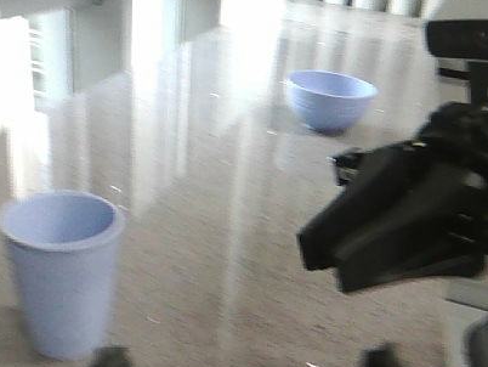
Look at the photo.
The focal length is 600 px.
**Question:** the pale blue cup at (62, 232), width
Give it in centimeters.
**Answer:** 7 cm

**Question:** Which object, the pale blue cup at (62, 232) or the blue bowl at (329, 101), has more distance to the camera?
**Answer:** the blue bowl

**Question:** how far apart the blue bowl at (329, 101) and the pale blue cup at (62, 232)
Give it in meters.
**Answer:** 0.54 m

